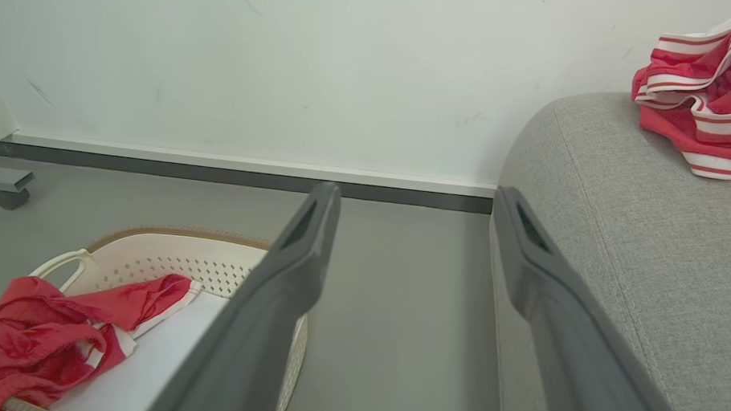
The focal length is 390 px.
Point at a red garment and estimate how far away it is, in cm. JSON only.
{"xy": [17, 356], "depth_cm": 35.6}
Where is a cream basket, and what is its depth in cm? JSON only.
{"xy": [142, 254], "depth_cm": 51.2}
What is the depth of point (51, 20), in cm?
64.8
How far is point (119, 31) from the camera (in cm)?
64.9
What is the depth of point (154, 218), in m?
0.722
